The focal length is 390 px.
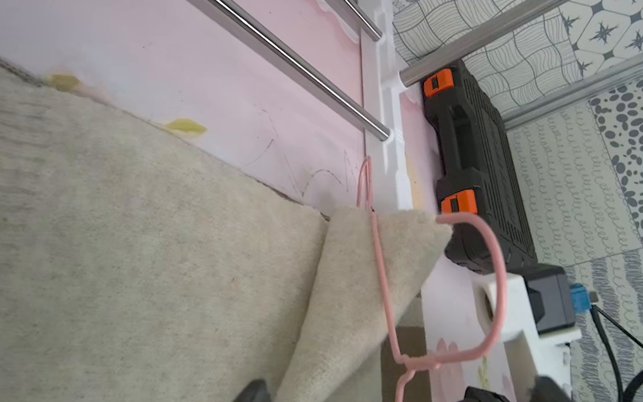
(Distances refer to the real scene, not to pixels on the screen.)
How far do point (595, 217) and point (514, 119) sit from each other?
0.283 m

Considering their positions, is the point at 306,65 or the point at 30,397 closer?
the point at 30,397

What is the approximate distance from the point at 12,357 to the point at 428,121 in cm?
61.2

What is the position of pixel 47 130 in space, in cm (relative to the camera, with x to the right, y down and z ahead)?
(-12.7, -3.3, 21.6)

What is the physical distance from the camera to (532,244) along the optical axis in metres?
0.697

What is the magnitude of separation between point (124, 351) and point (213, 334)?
0.150 feet

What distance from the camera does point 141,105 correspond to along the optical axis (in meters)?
0.290

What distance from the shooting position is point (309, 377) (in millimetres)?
243

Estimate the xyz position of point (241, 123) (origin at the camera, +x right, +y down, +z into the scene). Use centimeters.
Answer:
(-6.3, -6.3, 35.1)

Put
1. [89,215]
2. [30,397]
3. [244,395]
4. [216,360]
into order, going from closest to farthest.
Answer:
[244,395] → [30,397] → [89,215] → [216,360]

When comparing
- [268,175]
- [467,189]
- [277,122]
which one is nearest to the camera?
[268,175]

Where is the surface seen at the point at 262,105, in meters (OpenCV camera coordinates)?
(-0.050, -0.084, 0.376)

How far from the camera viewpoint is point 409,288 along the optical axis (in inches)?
10.18

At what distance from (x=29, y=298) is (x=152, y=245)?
5.4 centimetres

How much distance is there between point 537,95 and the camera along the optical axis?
2.599ft

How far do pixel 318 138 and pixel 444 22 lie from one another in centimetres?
38.5

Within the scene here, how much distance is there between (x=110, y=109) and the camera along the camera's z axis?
245mm

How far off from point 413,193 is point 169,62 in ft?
1.162

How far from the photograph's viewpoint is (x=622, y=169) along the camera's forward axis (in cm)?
65.7

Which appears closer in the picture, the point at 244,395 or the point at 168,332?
the point at 244,395

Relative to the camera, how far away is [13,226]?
0.647 ft

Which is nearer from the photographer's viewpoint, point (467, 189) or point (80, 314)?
point (80, 314)

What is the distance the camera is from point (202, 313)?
0.805 feet
